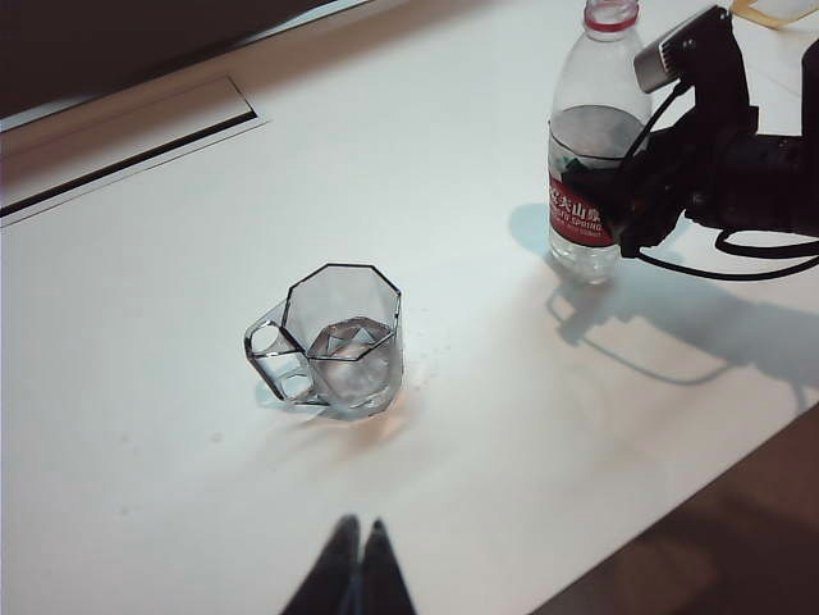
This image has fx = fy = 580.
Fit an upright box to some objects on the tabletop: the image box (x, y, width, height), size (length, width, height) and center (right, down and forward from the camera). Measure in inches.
1. clear glass mug: [244, 264, 159, 156], [4.2, 3.1, 4.1], [-2.2, 1.3, 16.9] in

